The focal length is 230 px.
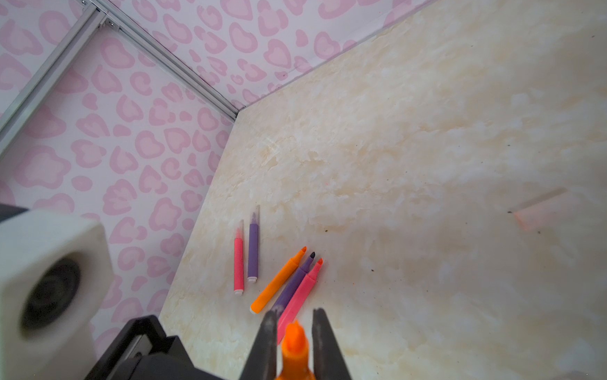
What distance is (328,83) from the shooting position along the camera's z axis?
1.548 ft

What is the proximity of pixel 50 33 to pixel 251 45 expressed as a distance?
1.446 ft

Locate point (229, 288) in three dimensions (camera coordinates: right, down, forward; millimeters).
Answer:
(-135, 165, 412)

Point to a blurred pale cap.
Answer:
[538, 209]

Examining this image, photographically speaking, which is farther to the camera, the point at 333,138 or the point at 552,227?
the point at 333,138

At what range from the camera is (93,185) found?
53.6cm

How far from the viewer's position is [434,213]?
9.74 inches

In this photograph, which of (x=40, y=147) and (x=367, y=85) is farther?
(x=40, y=147)

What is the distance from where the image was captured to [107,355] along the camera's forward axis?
10.7 cm

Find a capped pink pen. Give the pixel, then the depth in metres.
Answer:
(238, 266), 0.402 metres

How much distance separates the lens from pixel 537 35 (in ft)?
0.838

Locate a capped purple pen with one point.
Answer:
(253, 251)

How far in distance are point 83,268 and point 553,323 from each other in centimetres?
26.9

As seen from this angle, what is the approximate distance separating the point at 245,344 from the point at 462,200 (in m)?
0.328

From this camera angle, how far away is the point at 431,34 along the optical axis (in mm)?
349

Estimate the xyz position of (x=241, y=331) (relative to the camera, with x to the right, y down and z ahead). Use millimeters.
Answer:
(-97, 203, 353)

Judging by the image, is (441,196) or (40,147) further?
(40,147)

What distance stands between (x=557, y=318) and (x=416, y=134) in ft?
0.654

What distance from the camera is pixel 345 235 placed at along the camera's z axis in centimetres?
30.4

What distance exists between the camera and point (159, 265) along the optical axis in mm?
628
